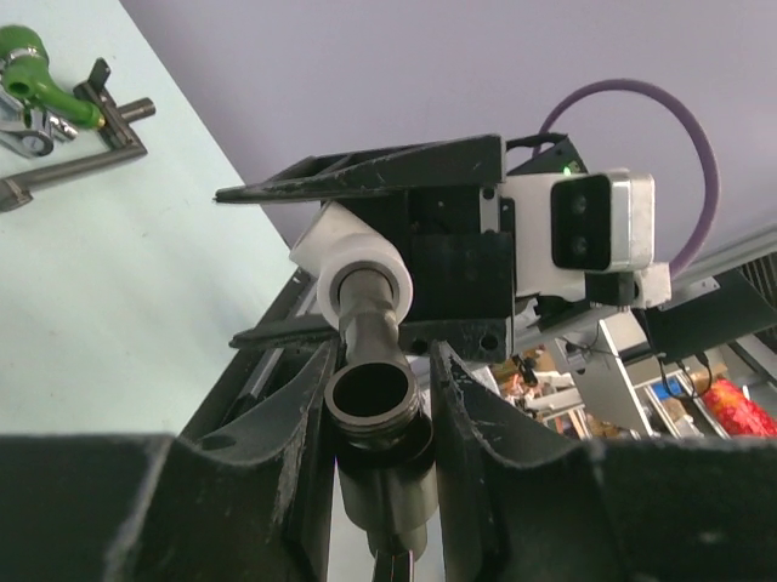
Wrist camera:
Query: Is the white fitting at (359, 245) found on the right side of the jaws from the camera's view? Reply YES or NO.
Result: NO.
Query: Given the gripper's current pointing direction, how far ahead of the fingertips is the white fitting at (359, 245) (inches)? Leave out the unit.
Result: 1.9
